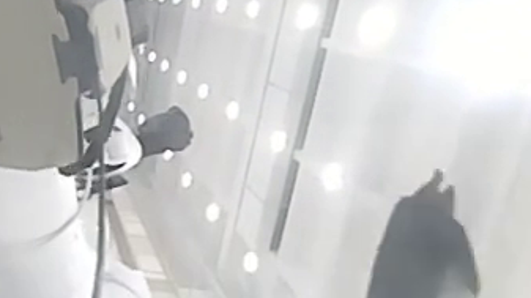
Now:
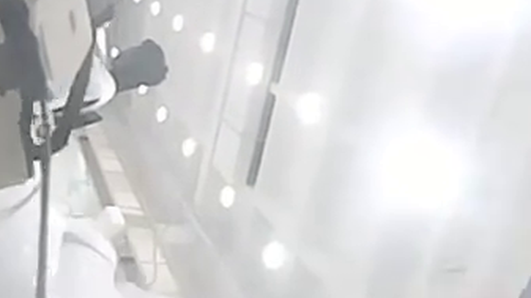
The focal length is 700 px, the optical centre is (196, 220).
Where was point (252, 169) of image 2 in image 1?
[276, 235]
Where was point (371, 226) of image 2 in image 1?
hidden
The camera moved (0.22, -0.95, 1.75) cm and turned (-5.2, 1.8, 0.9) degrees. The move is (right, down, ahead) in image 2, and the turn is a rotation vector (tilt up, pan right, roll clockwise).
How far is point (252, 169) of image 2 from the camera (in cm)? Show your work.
Match in image 1: (276, 235)
Lens distortion: small
With the camera's turn undone = (276, 235) rotated by (5.2, -1.8, -0.9) degrees = (254, 170)
Shift in x = 254 - 252 = 2 px, too small to triangulate
Depth by eye ~ 602.4 cm
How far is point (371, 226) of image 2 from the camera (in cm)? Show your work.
Match in image 1: hidden, so can't triangulate
Depth by eye ~ 439.2 cm
